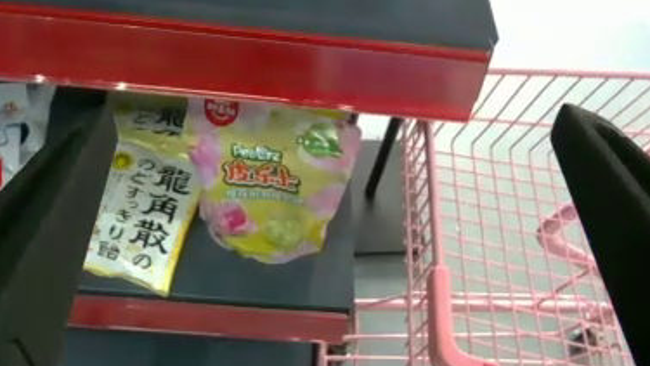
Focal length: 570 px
Question: Estimate the distance from the camera to the point at (19, 11). Give it in inches.
Answer: 10

Question: In this picture, how far from the camera is the point at (96, 33)? Give it in inches.
Answer: 11

Question: How far away from the viewer does the point at (210, 4) sit? Give it in inches.
Answer: 11

Question: Hey, which is nearer the camera, the point at (432, 63) or the point at (212, 200)?
Answer: point at (432, 63)

Question: distance from the point at (210, 4) to the point at (19, 11)? Give it in inches.
Answer: 4

Question: What distance is the point at (328, 328) from the camera at? Give it in inches.
Answer: 26

Question: Is the point at (42, 23) nearer than 20 inches to the camera or not? Yes or no?
Answer: Yes.

